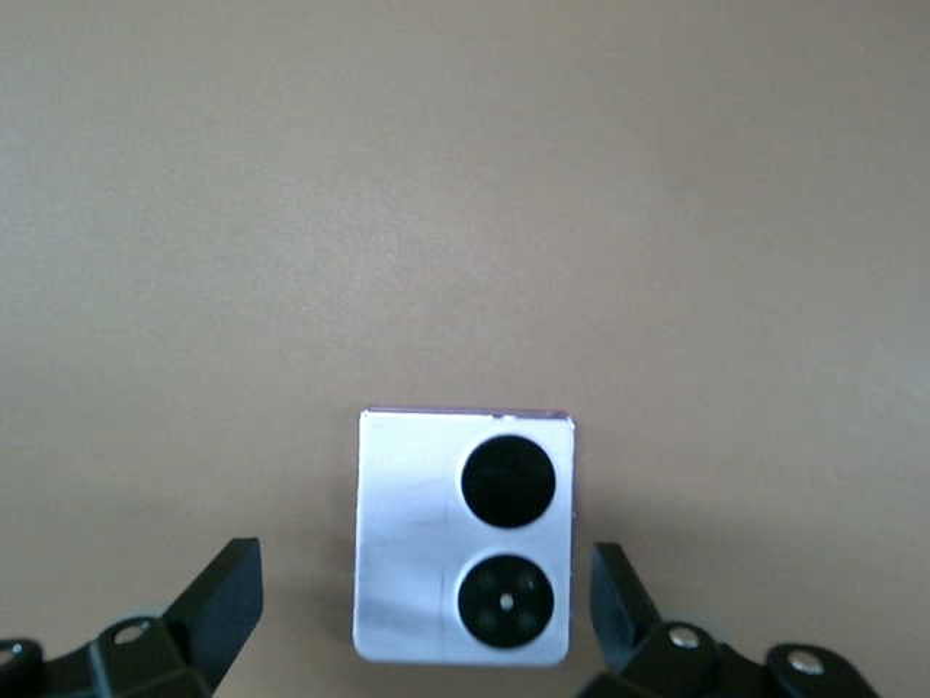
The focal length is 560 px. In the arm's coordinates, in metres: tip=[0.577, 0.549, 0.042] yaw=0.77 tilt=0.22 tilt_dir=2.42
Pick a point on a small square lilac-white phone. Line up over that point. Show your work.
Small square lilac-white phone: at (465, 540)
Going straight down, the gripper lands at: (437, 537)
Gap right in the picture ≈ 0.009 m
Gap up in the picture ≈ -0.002 m
Picture right, in the arm's axes = (cos(yaw), sin(yaw)) = (cos(0.77), sin(0.77)) = (0.718, 0.696)
Picture up, in the arm's axes = (-sin(yaw), cos(yaw)) = (-0.696, 0.718)
Move = gap right * picture right + gap up * picture up = 0.009 * (0.718, 0.696) + (-0.002) * (-0.696, 0.718) = (0.008, 0.005) m
Target = tip + move = (0.577, 0.549) + (0.008, 0.005) = (0.585, 0.554) m
Distance to move = sqrt(0.008^2 + 0.005^2) = 0.009 m
Lined up before moving (within 0.02 m)? 0.009 < 0.02, so yes
